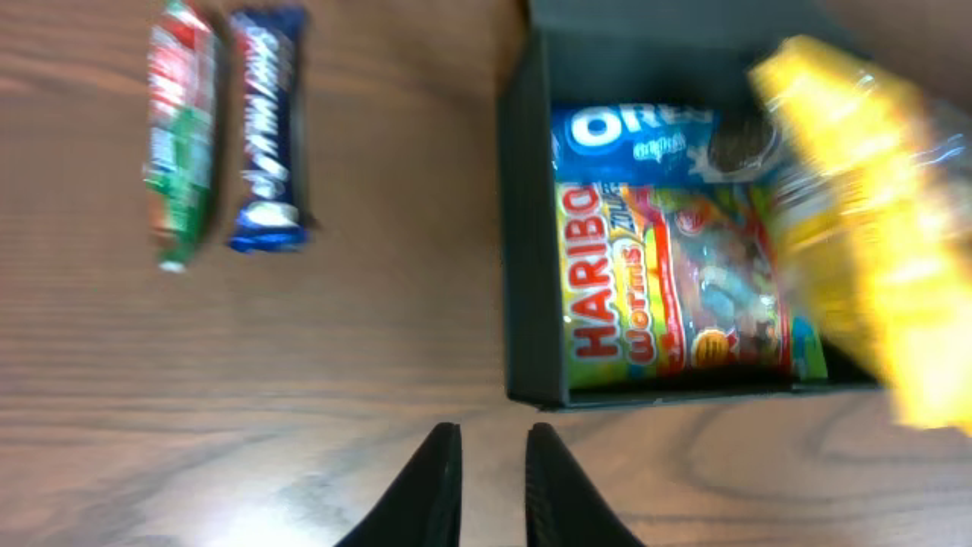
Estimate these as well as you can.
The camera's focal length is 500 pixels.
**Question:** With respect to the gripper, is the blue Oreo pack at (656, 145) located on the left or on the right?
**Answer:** Pretty sure it's right.

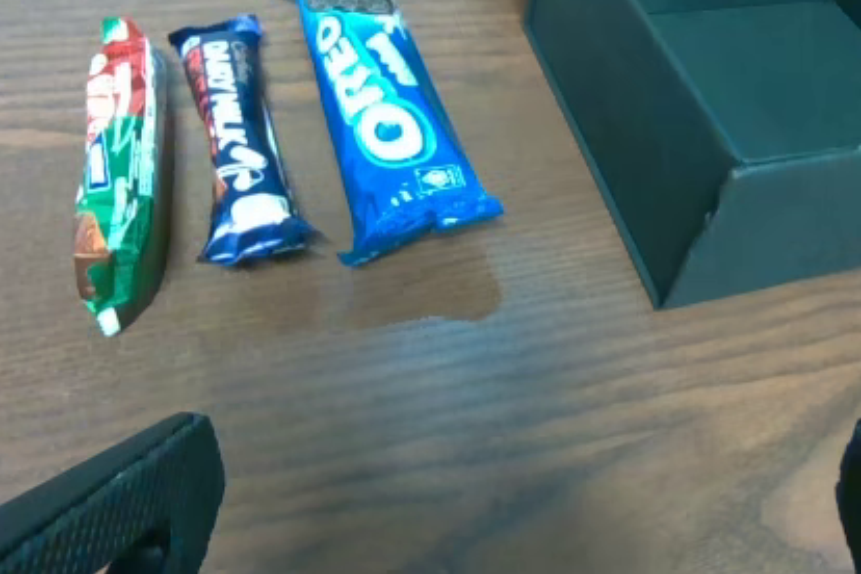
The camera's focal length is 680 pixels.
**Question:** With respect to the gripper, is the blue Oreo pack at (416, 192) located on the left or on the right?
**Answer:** Pretty sure it's left.

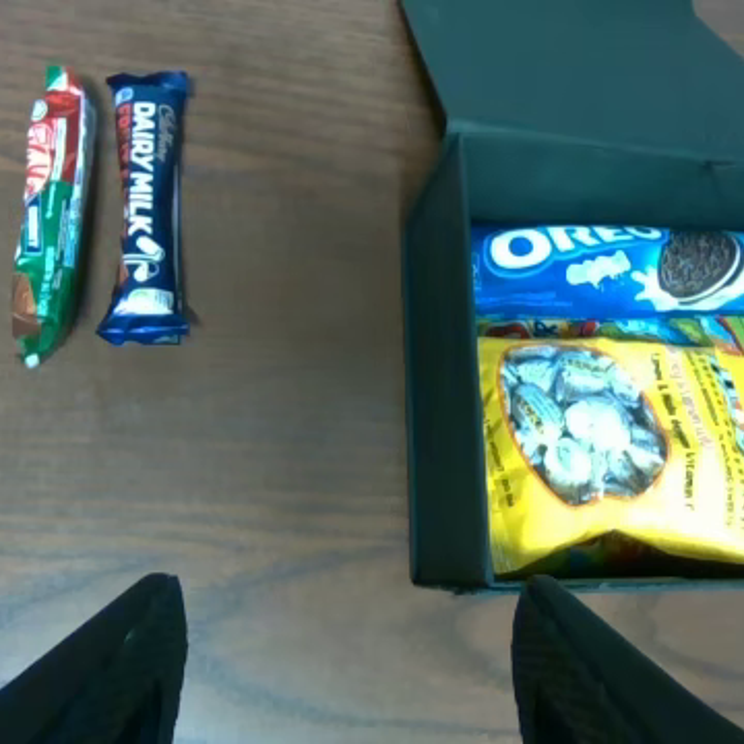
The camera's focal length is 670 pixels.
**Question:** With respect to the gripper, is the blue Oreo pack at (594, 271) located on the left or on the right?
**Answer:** Pretty sure it's right.

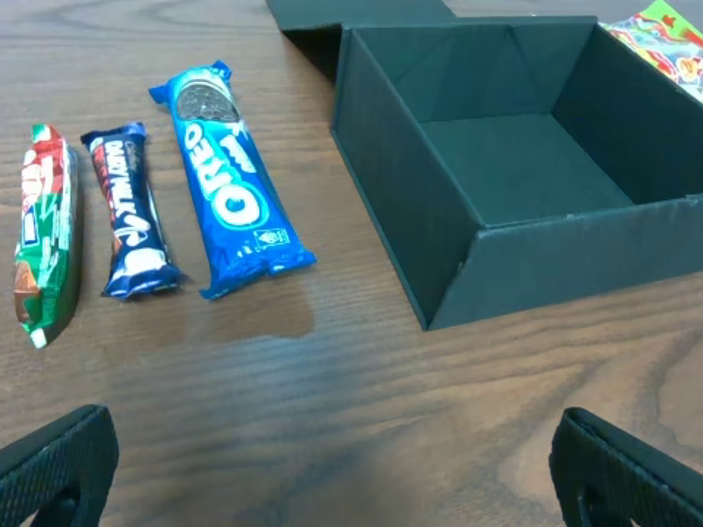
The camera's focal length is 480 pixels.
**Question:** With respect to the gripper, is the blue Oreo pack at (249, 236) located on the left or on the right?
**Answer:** Pretty sure it's left.

